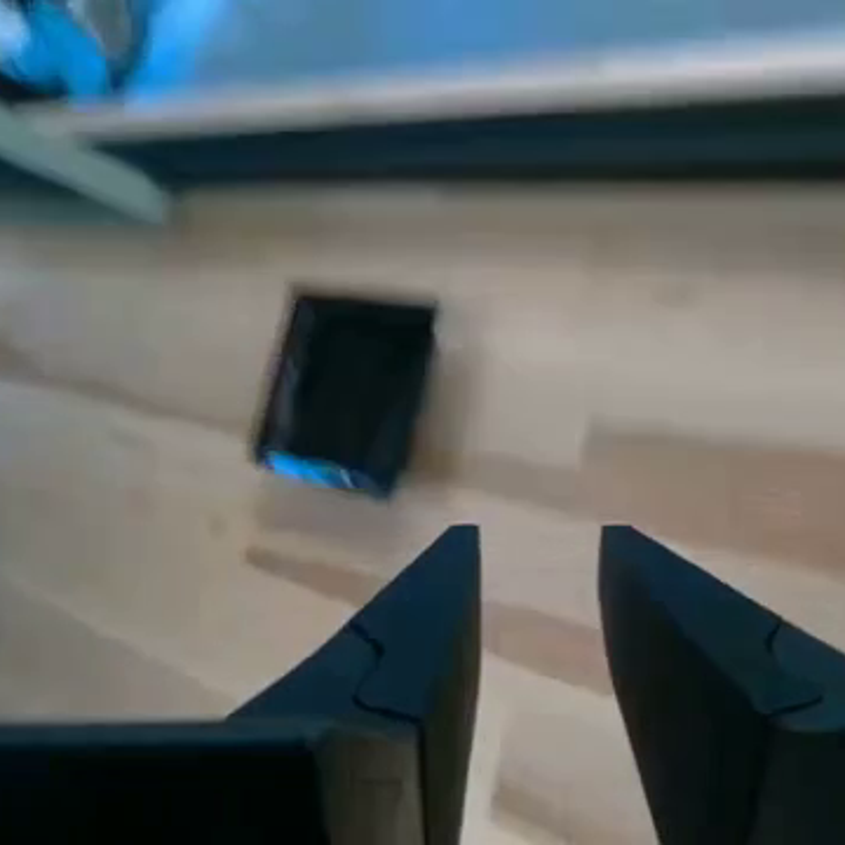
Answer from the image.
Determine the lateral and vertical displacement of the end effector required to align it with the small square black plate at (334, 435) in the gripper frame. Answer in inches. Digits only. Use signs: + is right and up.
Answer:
(-2.3, -1.4)
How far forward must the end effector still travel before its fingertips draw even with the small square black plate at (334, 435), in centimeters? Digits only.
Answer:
13.7
